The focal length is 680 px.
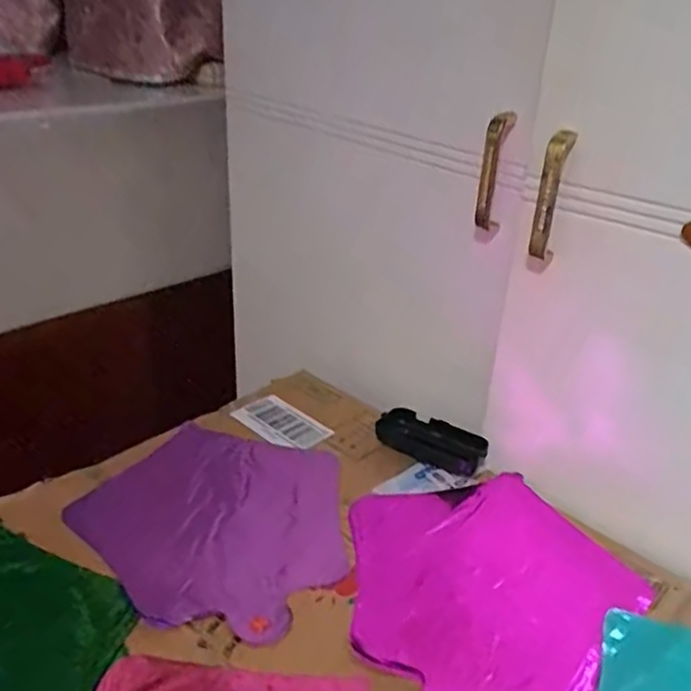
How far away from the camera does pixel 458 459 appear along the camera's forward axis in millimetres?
669

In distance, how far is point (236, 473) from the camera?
2.113 ft

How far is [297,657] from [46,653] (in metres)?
0.17

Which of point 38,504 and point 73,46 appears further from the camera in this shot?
point 73,46

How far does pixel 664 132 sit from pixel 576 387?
0.816 feet

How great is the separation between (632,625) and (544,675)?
88mm

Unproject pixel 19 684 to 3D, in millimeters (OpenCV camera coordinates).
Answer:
(-207, 215, 433)

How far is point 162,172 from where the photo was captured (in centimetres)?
106.3

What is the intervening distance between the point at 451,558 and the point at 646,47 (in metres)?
0.47

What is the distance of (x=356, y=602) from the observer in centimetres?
51.5

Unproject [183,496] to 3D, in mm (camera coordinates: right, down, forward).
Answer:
(-146, 136, 614)

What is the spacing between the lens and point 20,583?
1.595ft

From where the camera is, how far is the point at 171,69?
1233mm

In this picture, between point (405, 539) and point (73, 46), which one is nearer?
point (405, 539)

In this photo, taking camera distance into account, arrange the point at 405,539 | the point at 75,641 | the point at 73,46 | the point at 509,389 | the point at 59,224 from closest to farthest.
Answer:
1. the point at 75,641
2. the point at 405,539
3. the point at 509,389
4. the point at 59,224
5. the point at 73,46

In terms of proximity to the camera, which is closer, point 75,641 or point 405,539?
point 75,641

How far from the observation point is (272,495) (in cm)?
61.8

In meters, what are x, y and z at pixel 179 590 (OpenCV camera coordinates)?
(-0.124, 0.183, 0.509)

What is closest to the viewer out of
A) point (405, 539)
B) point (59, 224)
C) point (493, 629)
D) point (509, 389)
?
point (493, 629)

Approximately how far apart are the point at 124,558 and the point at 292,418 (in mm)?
239

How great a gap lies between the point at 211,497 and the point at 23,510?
158 mm

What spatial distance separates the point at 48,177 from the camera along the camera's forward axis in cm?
82.3

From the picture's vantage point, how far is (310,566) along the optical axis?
54.4 centimetres
